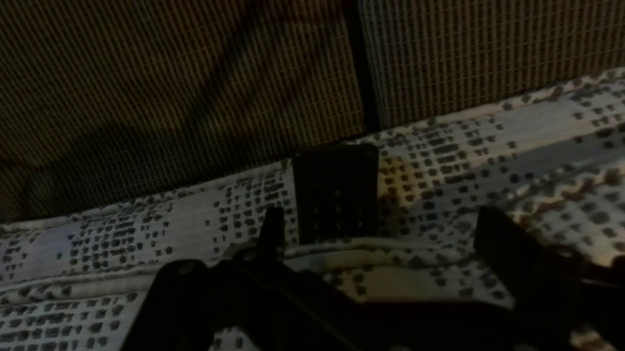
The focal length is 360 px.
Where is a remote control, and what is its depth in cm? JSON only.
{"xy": [336, 185], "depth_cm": 20.5}
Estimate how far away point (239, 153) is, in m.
0.296
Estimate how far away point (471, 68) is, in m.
0.238
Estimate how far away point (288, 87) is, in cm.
26.9
